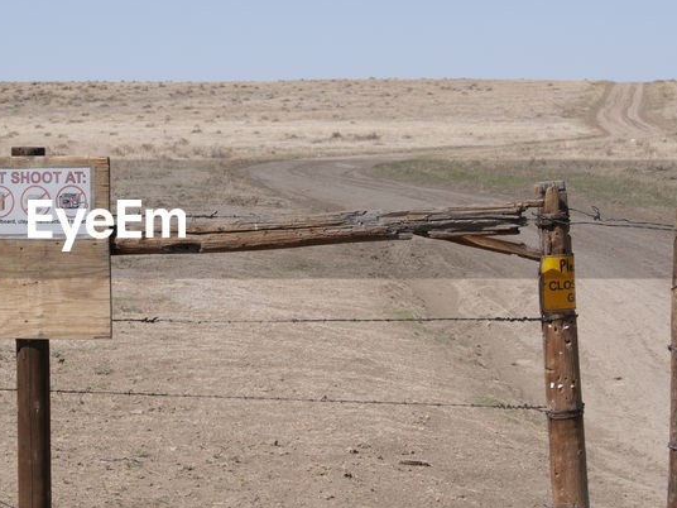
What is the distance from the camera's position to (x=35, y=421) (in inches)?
236

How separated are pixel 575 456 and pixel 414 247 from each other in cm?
1527

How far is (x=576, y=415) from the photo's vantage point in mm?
5795

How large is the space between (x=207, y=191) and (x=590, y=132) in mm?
42600

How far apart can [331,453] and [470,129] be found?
6618 centimetres

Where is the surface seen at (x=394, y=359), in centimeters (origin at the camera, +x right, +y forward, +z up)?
(50, 1194, -95)

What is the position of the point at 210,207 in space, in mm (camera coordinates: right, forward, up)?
(-2524, 25756, 906)

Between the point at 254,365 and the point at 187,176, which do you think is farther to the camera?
the point at 187,176

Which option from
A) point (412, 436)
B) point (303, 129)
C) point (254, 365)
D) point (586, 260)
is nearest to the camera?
point (412, 436)

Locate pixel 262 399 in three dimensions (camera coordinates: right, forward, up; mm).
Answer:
(-544, 9338, -1033)

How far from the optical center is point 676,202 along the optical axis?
28.0 metres

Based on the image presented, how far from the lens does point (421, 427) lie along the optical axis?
31.6ft

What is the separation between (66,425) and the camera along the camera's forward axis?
903cm

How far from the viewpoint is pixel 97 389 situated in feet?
33.1

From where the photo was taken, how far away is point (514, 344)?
13.3 m

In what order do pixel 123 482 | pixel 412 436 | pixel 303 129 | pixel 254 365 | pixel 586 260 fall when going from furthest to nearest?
pixel 303 129 > pixel 586 260 > pixel 254 365 > pixel 412 436 > pixel 123 482

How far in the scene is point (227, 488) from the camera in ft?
25.5

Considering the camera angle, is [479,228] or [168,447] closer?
[479,228]

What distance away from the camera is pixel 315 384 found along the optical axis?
10.7m

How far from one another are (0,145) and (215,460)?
163ft

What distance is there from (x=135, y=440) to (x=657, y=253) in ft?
41.1

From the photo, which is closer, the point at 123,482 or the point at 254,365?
the point at 123,482

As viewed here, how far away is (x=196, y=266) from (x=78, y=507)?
1069cm
